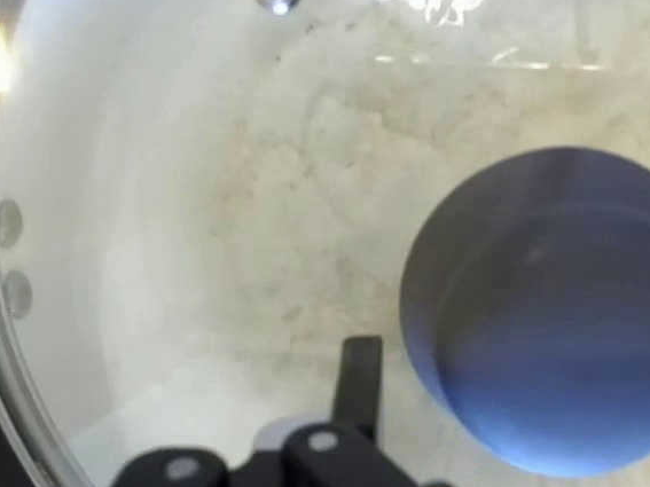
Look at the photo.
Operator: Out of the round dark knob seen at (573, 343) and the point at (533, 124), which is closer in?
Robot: round dark knob seen at (573, 343)
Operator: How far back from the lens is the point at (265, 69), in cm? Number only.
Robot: 25.4
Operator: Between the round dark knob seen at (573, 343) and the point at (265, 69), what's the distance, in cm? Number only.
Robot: 13.8
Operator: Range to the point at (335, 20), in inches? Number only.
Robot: 9.9
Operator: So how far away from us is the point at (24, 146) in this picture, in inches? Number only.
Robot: 9.0
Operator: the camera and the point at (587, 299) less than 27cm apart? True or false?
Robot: true
